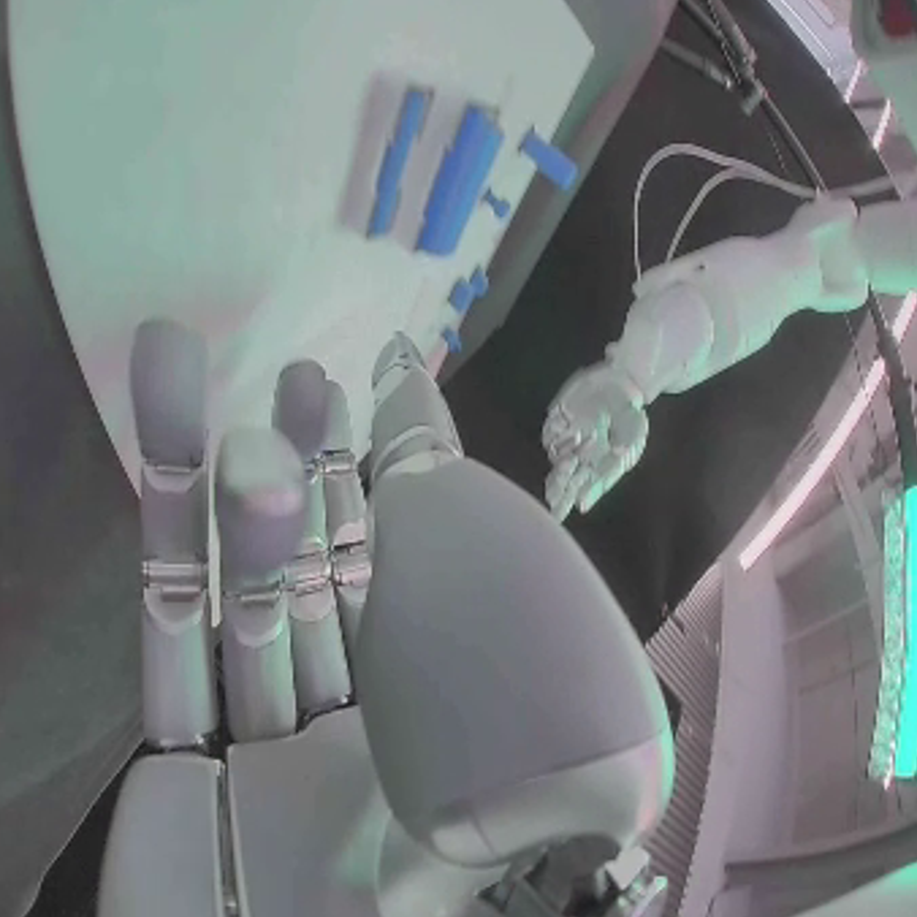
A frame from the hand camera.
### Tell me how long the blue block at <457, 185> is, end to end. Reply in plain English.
Lengthwise, the blue block at <457, 185> comes in at around 6 cm.

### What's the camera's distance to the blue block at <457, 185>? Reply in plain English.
The blue block at <457, 185> appears at a camera distance of 14 cm.

